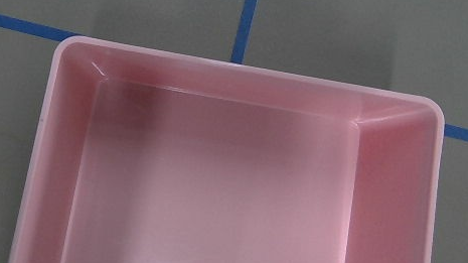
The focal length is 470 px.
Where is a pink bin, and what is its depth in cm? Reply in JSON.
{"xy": [202, 192], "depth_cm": 37.4}
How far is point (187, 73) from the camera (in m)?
0.320
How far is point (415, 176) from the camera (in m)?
0.300
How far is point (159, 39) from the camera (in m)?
0.392
